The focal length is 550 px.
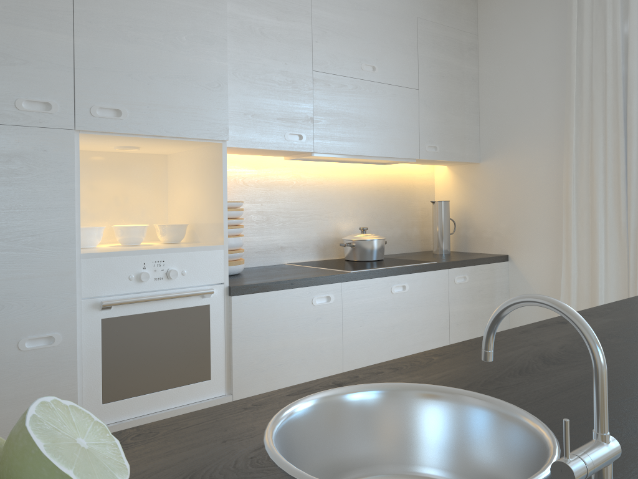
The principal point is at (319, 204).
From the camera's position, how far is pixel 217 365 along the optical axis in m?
2.25

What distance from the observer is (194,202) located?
2488 millimetres

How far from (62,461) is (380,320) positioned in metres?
2.56

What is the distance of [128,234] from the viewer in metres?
2.28

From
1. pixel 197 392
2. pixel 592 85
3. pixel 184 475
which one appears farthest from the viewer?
pixel 592 85

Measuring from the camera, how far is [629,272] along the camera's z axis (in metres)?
2.83

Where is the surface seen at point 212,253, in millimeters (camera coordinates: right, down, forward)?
(-434, 198, 2241)

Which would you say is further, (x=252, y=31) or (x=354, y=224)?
(x=354, y=224)

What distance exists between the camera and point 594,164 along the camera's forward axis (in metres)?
3.00

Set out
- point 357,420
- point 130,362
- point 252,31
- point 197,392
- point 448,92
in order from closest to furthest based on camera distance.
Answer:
1. point 357,420
2. point 130,362
3. point 197,392
4. point 252,31
5. point 448,92

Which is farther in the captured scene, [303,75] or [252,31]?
[303,75]

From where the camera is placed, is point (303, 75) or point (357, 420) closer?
point (357, 420)

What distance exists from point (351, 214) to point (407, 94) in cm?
81

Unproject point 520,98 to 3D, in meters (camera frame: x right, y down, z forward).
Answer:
(1.26, -0.66, 3.44)

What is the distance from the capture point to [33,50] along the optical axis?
1823 mm

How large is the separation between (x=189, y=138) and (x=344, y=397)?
4.82 ft

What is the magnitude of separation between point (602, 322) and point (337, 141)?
170 centimetres

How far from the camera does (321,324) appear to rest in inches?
101

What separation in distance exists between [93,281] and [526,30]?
9.41 ft

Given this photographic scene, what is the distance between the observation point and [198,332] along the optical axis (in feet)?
7.21

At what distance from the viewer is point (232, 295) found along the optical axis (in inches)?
89.5

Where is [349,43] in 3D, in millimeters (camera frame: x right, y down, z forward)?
(166, -863, 2964)

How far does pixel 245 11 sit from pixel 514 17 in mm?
1833
